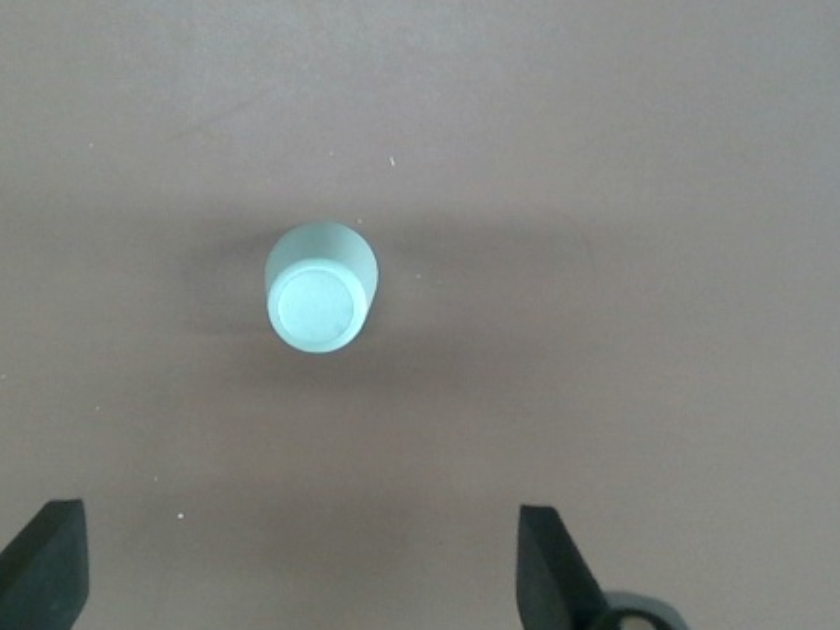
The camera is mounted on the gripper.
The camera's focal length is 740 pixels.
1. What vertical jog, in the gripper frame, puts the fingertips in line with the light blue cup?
2.3 cm up
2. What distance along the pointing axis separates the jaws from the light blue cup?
25.1 cm
